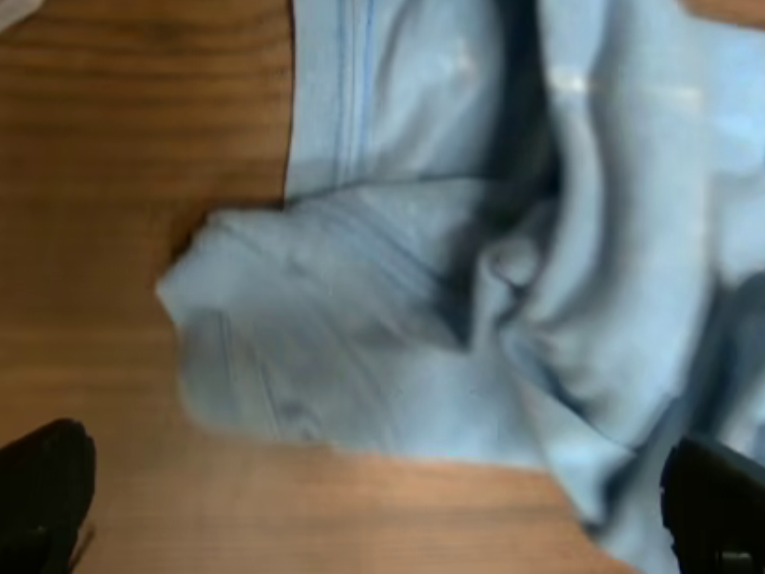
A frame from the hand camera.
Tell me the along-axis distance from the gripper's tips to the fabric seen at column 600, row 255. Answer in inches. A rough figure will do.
approximately 2 inches
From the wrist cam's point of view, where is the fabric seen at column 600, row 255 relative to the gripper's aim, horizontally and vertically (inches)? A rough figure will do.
2 inches to the right and 0 inches up
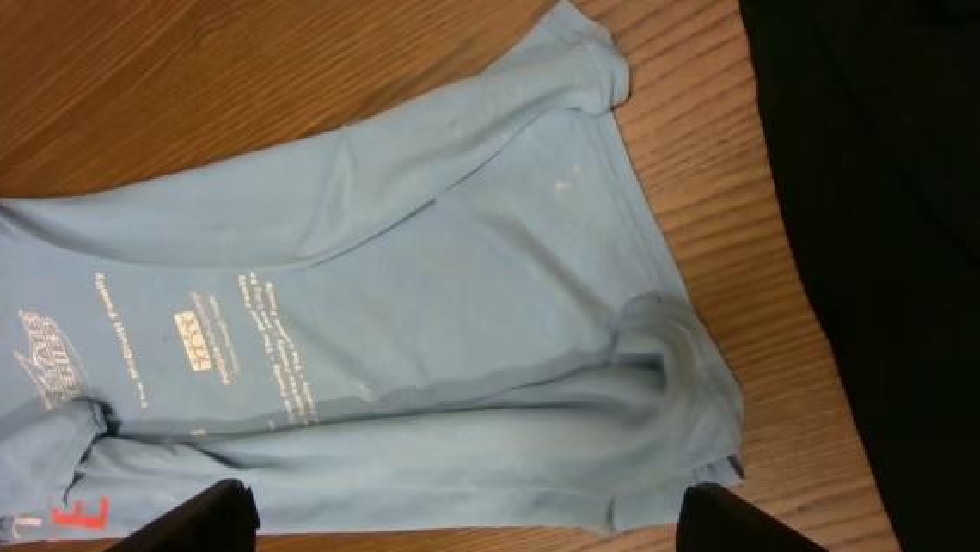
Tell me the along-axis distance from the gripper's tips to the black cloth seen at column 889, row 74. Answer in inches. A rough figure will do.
approximately 7 inches
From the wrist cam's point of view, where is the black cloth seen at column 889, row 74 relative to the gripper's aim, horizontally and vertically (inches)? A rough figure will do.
7 inches to the right and 2 inches up
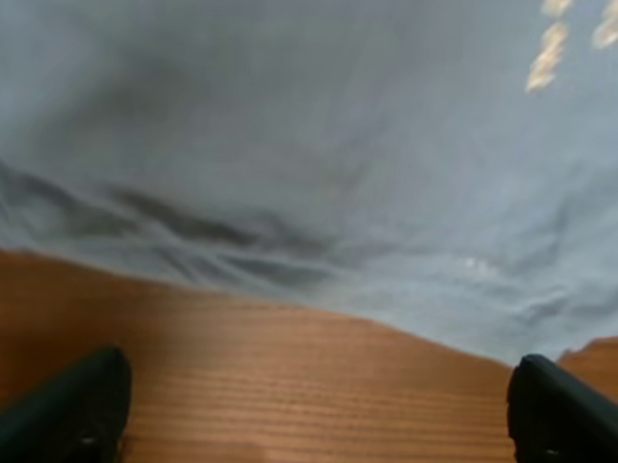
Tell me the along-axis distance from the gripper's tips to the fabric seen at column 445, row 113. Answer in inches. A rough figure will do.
approximately 4 inches
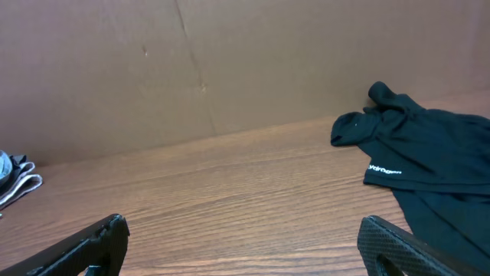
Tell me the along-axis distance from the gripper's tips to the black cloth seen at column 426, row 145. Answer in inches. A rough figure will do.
approximately 11 inches
